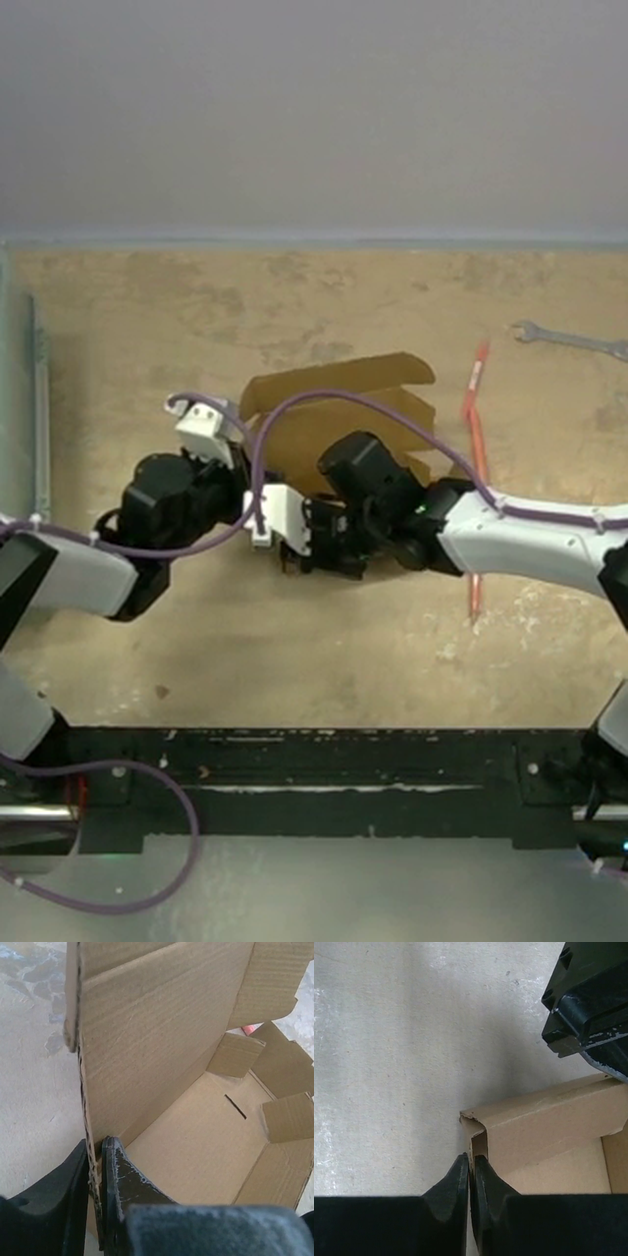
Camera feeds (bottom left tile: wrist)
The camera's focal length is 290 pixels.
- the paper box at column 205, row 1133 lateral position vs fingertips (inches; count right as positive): +3
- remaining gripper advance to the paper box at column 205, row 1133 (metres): 0.06
